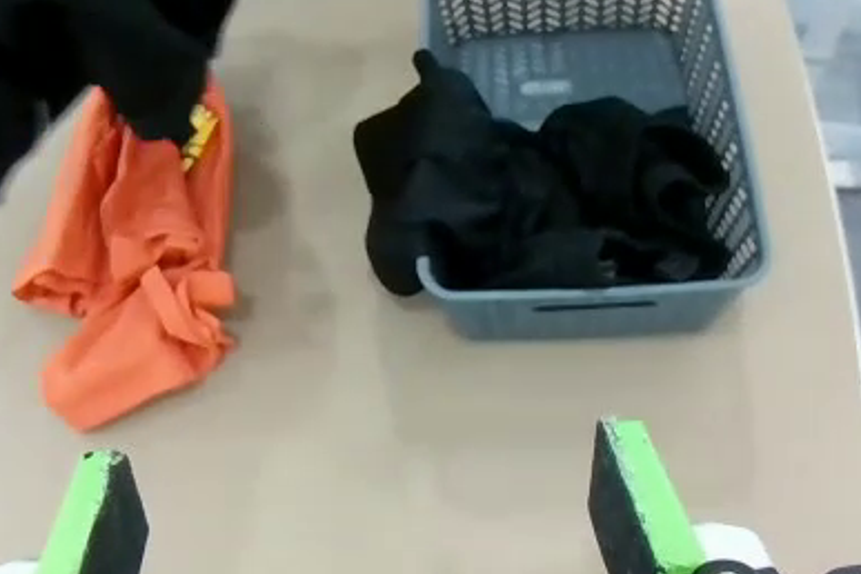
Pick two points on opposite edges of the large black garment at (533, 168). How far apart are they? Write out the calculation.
Real span ~ 25.2 cm
Endpoints: (364, 175), (720, 162)
Span in pixels = sqrt((720 - 364)**2 + (175 - 162)**2) = 356 px
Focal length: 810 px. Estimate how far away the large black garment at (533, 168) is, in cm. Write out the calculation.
Depth = focal length * real span / span in pixels = 810 * 25.2 / 356 = 57.3 cm
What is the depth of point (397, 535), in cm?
56.4
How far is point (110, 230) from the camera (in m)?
0.63
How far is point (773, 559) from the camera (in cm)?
51.1
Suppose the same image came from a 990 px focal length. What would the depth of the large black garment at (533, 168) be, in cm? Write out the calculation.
Depth = focal length * real span / span in pixels = 990 * 25.2 / 356 = 70.1 cm
